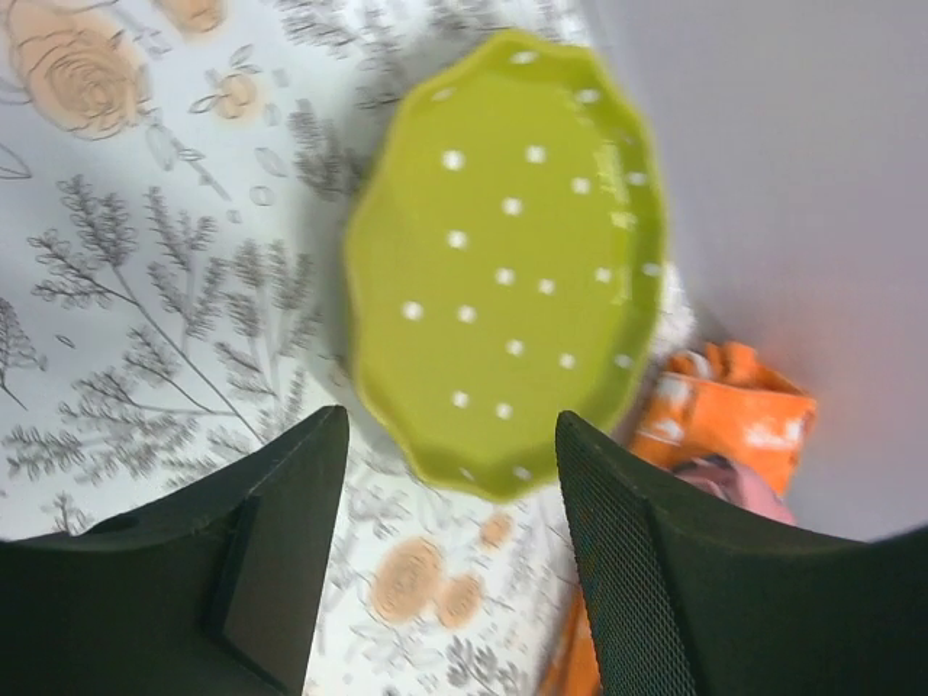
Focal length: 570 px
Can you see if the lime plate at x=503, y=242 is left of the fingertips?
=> Nope.
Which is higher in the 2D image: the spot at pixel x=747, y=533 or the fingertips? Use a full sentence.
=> The fingertips are higher in the 2D image.
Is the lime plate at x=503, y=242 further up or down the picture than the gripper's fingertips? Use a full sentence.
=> The lime plate at x=503, y=242 is further up in the picture.
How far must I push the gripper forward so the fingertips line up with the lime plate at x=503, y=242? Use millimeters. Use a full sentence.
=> Only counting the approach direction, the lime plate at x=503, y=242 is forward of the fingertip plane by 113 millimeters.
